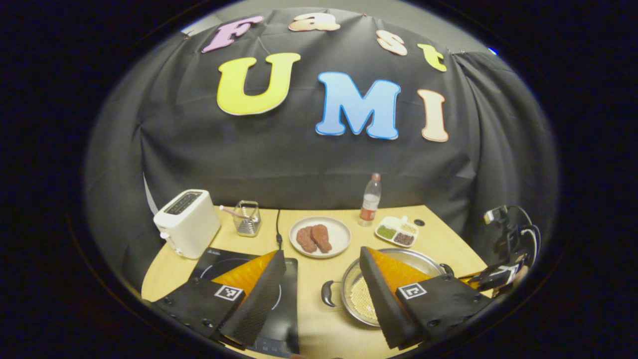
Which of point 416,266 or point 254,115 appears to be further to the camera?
point 254,115

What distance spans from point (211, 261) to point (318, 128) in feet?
2.001

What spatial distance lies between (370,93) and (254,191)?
2.213 ft

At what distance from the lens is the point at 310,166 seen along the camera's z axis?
2.022 feet

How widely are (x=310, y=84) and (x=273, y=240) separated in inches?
25.73

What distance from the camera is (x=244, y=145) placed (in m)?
0.558

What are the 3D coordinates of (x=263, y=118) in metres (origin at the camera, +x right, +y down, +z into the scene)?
(-0.204, -0.269, 0.524)

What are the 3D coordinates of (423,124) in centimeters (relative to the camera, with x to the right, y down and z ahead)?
(49.3, -30.6, 57.7)

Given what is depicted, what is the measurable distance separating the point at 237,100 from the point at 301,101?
0.260m

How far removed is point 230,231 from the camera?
50.8cm

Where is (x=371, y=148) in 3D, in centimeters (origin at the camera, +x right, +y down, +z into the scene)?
(20.9, -15.0, 59.4)

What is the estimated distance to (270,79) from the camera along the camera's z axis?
1.567 feet

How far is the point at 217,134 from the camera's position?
0.525m

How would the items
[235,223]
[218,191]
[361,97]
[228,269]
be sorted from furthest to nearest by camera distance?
[218,191] → [361,97] → [235,223] → [228,269]

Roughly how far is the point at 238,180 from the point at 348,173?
1.516 ft

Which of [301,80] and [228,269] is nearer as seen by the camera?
[228,269]

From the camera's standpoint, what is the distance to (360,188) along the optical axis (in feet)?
2.197

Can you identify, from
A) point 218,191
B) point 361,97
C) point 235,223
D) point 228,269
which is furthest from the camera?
point 218,191

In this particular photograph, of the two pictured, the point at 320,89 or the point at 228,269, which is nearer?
the point at 228,269

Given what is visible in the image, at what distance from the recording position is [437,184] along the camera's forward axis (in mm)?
693

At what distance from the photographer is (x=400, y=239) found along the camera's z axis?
0.467 meters

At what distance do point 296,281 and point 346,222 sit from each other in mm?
363

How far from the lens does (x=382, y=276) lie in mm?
86
